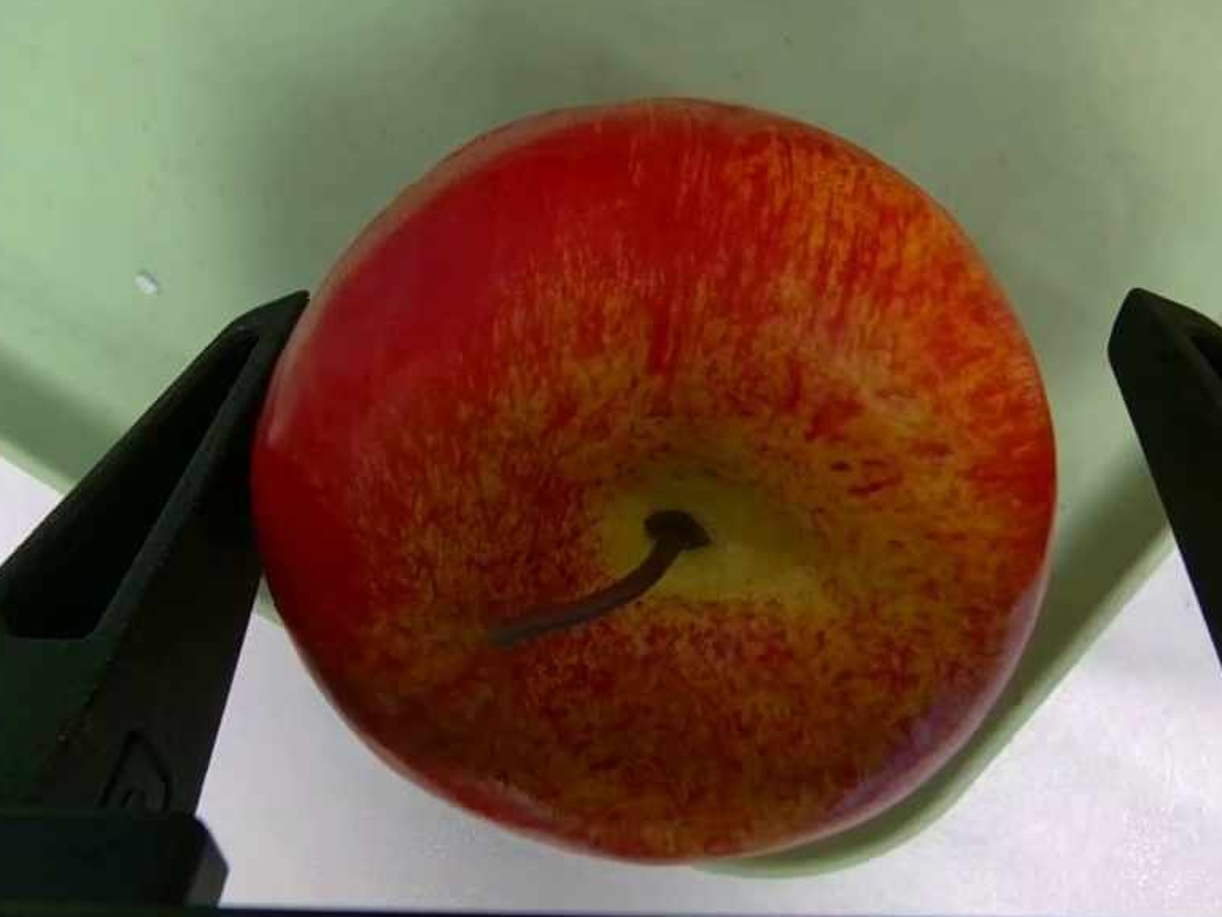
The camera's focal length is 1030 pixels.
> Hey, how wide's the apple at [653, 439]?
2.7 inches
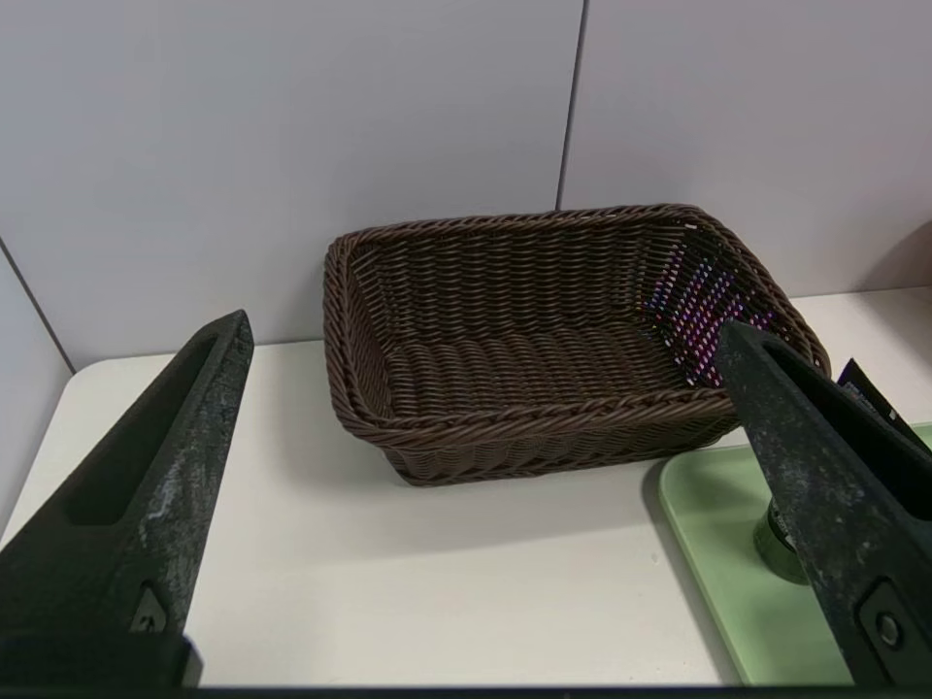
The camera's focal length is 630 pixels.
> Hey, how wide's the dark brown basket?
7.5 inches
